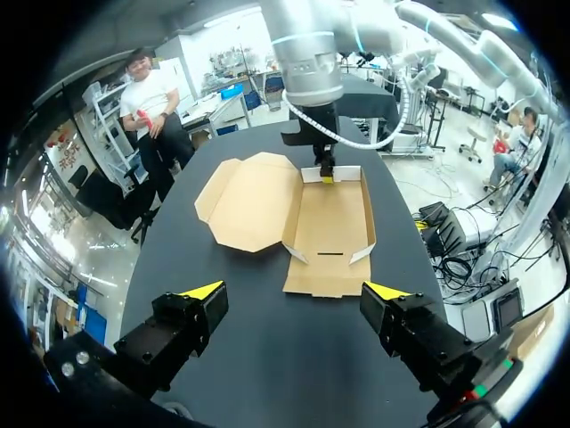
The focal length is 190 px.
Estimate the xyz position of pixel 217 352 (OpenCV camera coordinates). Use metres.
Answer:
(-0.128, 0.221, 0.239)

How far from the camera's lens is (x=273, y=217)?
333mm

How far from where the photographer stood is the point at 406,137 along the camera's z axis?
1.398 metres

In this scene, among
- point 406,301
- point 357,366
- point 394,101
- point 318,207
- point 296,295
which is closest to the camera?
point 406,301

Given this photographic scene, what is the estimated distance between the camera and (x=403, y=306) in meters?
0.066

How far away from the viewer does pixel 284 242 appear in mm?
318

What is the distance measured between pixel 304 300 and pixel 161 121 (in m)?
1.382

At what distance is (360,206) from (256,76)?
168.11 inches

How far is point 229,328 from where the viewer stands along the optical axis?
26.6cm

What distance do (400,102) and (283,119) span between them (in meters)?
1.808

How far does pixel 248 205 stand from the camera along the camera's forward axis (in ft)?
1.107

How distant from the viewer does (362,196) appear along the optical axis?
1.284ft

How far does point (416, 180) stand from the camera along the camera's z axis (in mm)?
1416

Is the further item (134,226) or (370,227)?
(134,226)

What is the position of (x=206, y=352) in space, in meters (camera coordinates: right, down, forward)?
(-0.151, 0.228, 0.238)

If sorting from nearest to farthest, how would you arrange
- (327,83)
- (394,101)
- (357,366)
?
(357,366), (327,83), (394,101)

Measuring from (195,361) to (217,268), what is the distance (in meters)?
0.193

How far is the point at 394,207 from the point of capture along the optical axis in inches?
14.50

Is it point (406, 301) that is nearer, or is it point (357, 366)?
point (406, 301)

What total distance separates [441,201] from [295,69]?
1623 mm

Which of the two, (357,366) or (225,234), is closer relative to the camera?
(357,366)

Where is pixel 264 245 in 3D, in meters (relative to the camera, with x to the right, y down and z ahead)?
(-0.045, 0.039, 0.291)

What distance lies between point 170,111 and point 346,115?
128.6 centimetres
